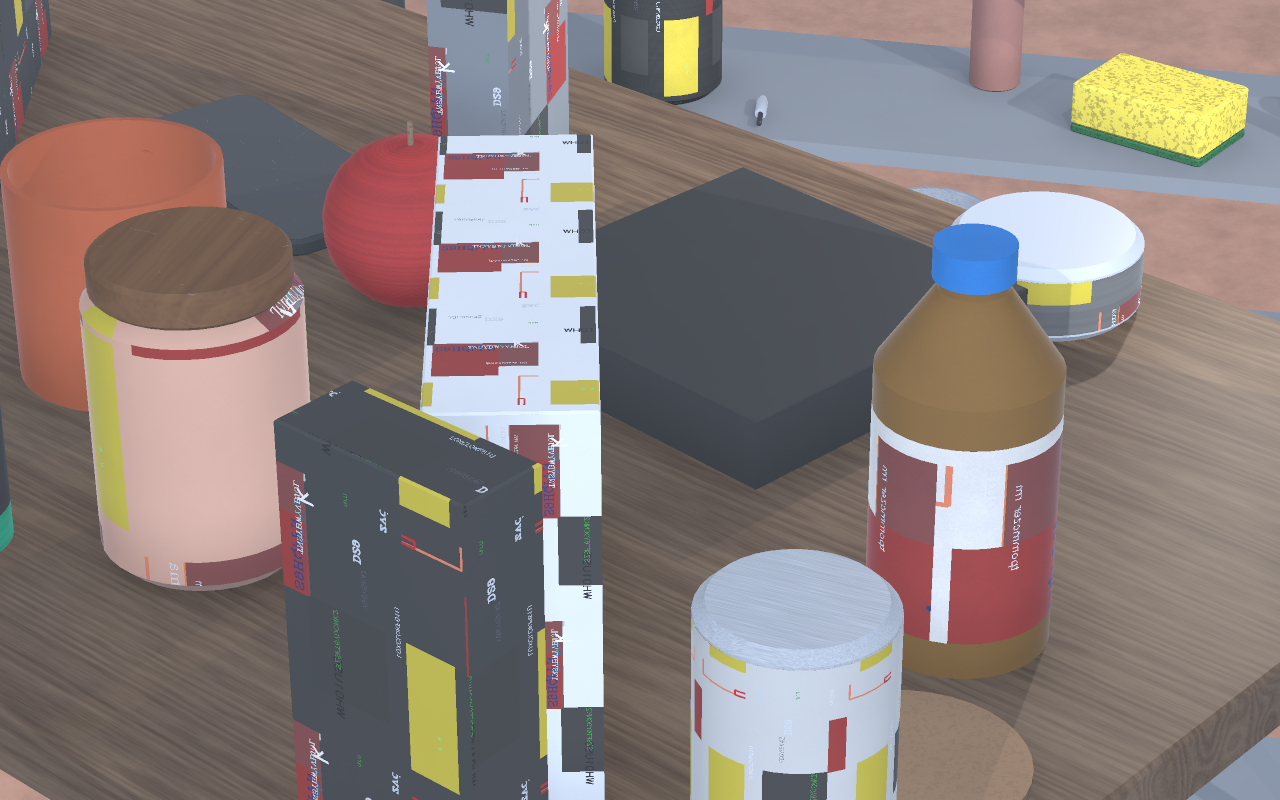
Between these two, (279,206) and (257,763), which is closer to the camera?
(257,763)

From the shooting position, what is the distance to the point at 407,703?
104.6 cm

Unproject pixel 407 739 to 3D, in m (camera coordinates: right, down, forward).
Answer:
(-0.073, 0.107, 1.053)

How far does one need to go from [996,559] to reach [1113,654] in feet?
0.231

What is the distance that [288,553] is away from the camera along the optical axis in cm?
105.8

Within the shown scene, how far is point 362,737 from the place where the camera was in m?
1.069

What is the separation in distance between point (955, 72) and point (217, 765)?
145.3 cm

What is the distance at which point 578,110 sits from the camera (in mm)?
1659

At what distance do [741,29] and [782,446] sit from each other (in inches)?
51.01

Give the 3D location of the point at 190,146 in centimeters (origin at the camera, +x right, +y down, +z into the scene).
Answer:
(-19.0, -10.7, 141.9)

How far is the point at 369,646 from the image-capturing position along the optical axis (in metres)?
1.048

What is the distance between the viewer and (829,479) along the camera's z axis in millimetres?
1344

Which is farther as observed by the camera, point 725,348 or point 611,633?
point 725,348

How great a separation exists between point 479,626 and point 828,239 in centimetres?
48.4

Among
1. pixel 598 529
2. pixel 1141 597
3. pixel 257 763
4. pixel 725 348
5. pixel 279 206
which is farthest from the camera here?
pixel 279 206

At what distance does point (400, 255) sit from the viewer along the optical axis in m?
1.432

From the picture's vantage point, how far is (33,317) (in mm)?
1386
